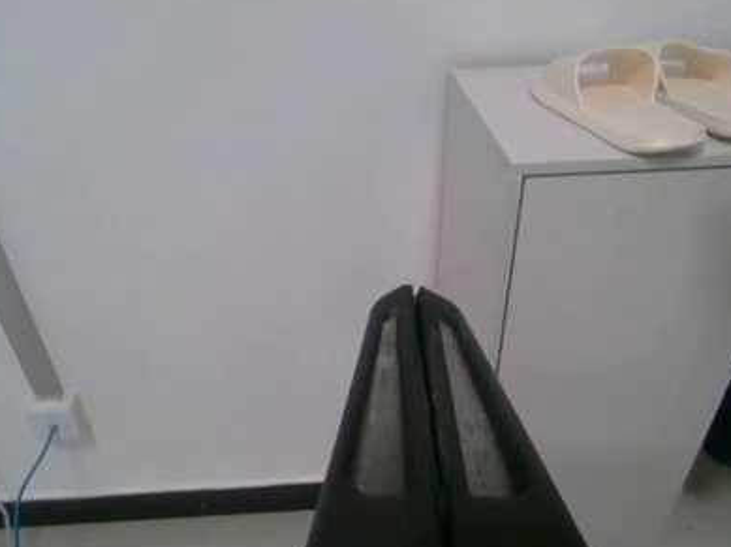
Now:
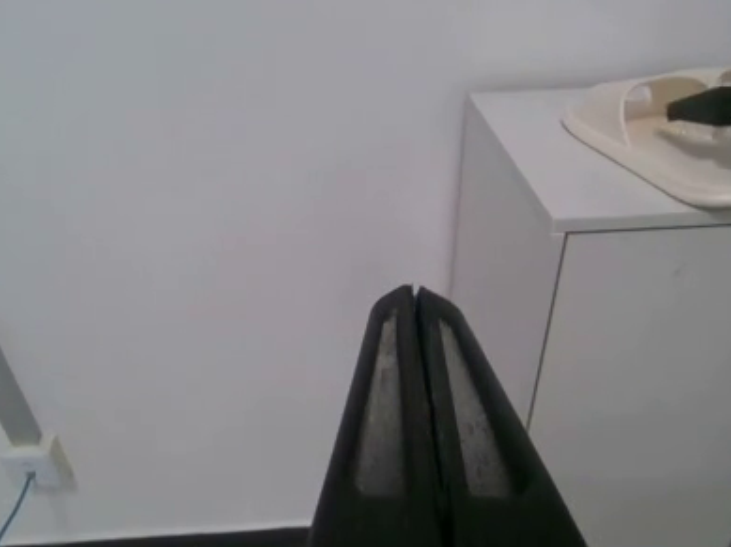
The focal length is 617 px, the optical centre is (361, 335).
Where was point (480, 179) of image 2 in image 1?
[459, 145]
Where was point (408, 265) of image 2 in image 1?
[399, 230]
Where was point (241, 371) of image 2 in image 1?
[247, 330]
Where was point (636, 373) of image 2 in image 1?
[591, 305]
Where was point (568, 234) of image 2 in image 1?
[525, 177]
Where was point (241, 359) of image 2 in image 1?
[247, 319]
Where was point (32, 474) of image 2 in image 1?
[55, 428]
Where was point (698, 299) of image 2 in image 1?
[640, 237]
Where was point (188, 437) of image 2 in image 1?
[199, 393]
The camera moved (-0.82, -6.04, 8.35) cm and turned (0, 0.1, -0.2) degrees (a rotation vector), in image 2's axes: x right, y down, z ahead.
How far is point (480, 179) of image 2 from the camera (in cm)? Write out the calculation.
Match in image 1: (459, 145)
Lens distortion: small
Without the rotation = (459, 145) rotated by (0, -0.1, 0.2) degrees = (459, 145)
Shift in y = 145 − 179 = -34 px
Pixels from centre = 145 − 335 = -190 px
Depth = (focal length × move down − pixels from centre × move ahead) ÷ shift = (617 × (-6.04) − (-190) × 8.35) ÷ (-34) = (-3726.68 − (-1586.5)) ÷ (-34) = -2140.18 ÷ (-34) = 62.9 cm
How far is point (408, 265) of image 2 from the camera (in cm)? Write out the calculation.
Match in image 1: (399, 230)
Lens distortion: small
Without the rotation = (399, 230) rotated by (0, -0.1, 0.2) degrees = (398, 230)
Shift in y = 230 − 265 = -35 px
Pixels from centre = 230 − 335 = -105 px
Depth = (focal length × move down − pixels from centre × move ahead) ÷ shift = (617 × (-6.04) − (-105) × 8.35) ÷ (-35) = (-3726.68 − (-876.75)) ÷ (-35) = -2849.93 ÷ (-35) = 81.4 cm
